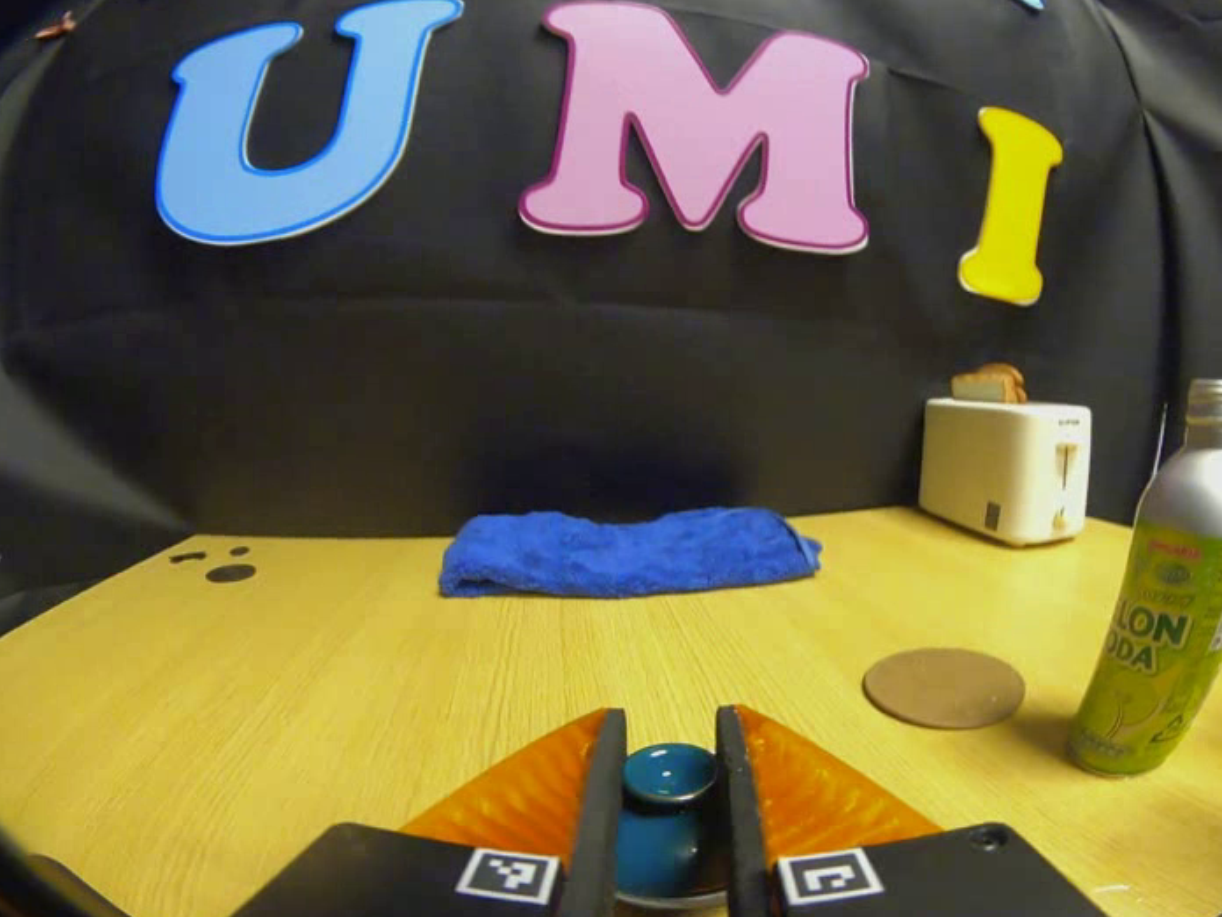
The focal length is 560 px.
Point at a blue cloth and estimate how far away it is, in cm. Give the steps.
Position in the image: (545, 554)
Edges: (444, 559), (819, 548)
Size in the image = √((819 - 444)² + (559 - 548)²) = 375 px
Real size ≈ 32.1 cm
Distance = focal length · real size / size in the image = 560 · 32.1 / 375 = 47.9 cm
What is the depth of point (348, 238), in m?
0.430
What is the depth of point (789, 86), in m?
0.460
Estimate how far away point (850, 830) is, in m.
0.077
